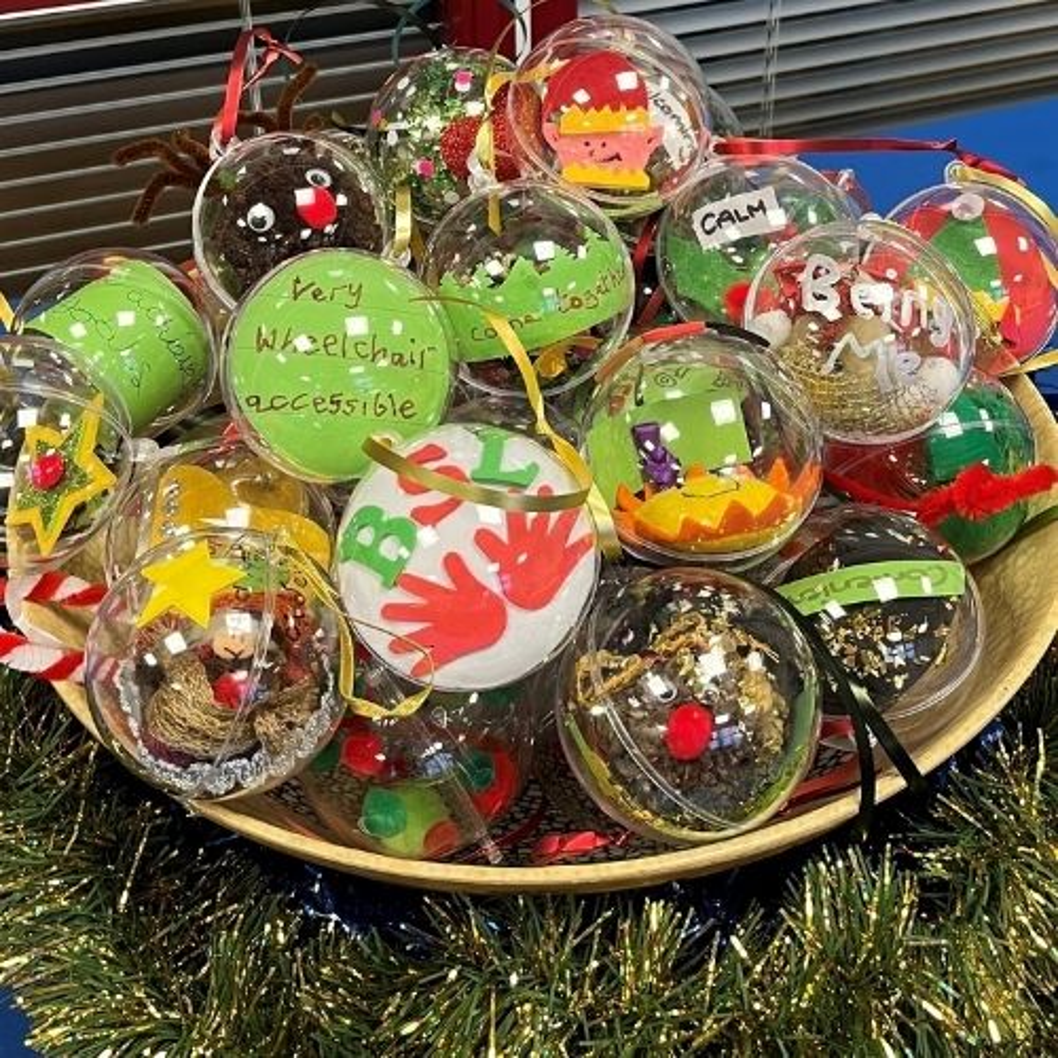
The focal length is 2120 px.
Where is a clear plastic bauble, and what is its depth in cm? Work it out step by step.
Position in the image: (688, 705)
Opposite edges: (676, 570), (703, 841)
Size in pixels = sqrt((703 - 676)^2 + (841 - 570)^2) = 272 px
Actual size ≈ 8.3 cm
Depth = focal length * actual size / size in pixels = 2120 * 8.3 / 272 = 64.7 cm
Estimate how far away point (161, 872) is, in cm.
73.0
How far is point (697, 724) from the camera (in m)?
0.64
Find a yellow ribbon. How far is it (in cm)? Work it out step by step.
Position in the image: (500, 496)
Opposite edges: (371, 436), (616, 532)
Size in pixels = sqrt((616 - 371)^2 + (532 - 436)^2) = 263 px
Actual size ≈ 7.9 cm
Depth = focal length * actual size / size in pixels = 2120 * 7.9 / 263 = 63.7 cm
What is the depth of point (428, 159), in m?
0.79
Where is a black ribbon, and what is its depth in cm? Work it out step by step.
Position in the image: (858, 716)
Opposite edges: (764, 585), (917, 794)
Size in pixels = sqrt((917 - 764)^2 + (794 - 585)^2) = 259 px
Actual size ≈ 8.0 cm
Depth = focal length * actual size / size in pixels = 2120 * 8.0 / 259 = 65.5 cm
